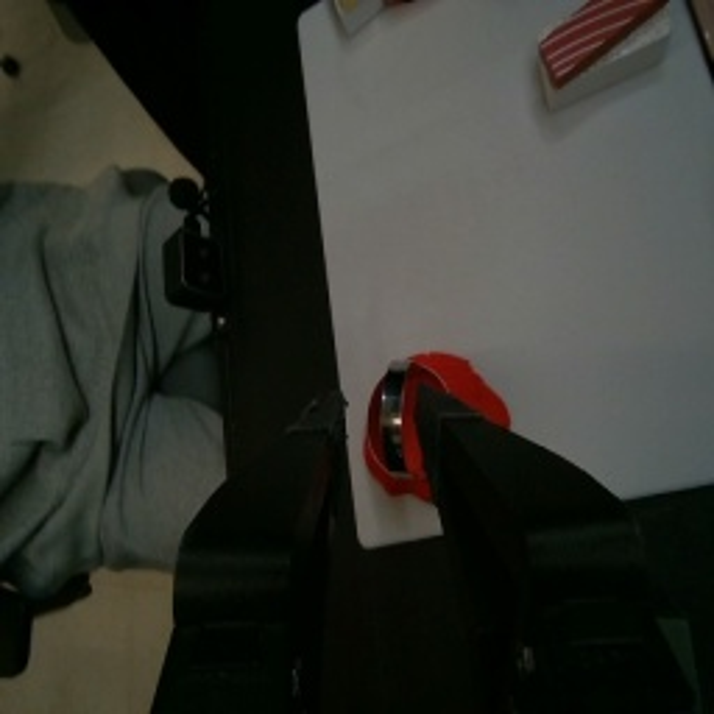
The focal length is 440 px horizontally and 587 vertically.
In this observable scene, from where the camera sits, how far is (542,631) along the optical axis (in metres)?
0.069

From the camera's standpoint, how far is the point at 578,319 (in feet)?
0.906

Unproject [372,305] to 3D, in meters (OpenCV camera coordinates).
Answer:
(0.010, -0.028, 0.333)

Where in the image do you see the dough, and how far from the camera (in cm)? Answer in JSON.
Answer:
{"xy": [475, 391], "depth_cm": 28.8}

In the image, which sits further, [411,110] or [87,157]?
[87,157]

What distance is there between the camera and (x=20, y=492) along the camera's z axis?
0.582 meters

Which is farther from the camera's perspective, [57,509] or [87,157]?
[87,157]

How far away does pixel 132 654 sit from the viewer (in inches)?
49.93

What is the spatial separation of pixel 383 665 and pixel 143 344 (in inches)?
19.45

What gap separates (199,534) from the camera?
0.074 m

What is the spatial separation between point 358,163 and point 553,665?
328 millimetres

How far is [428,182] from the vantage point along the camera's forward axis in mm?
328

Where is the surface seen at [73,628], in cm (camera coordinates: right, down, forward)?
(-90.1, 64.8, 136.9)

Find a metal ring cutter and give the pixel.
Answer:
(389, 428)

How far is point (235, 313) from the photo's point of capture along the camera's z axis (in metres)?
0.384

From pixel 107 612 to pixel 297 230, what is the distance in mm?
1371

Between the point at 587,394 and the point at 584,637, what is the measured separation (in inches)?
8.96

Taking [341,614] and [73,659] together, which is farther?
[73,659]

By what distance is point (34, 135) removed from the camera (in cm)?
177.7

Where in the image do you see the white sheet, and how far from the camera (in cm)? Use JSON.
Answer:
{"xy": [531, 255], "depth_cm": 29.3}
